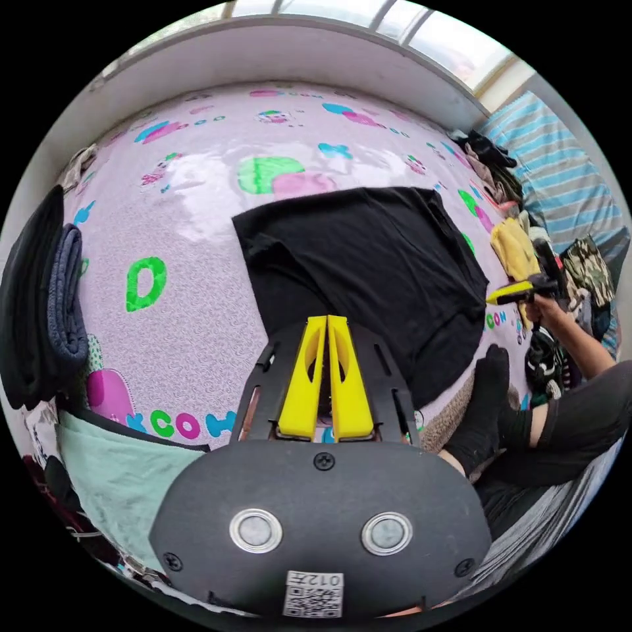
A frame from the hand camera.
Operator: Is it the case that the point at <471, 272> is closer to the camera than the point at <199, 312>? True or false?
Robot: False.
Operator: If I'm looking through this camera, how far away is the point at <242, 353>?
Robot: In camera coordinates, the point at <242, 353> has a depth of 8.3 inches.
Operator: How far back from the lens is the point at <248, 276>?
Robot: Measured from the camera, the point at <248, 276> is 9.0 inches away.
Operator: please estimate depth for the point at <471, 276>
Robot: From the lens, the point at <471, 276> is about 12.9 inches away.
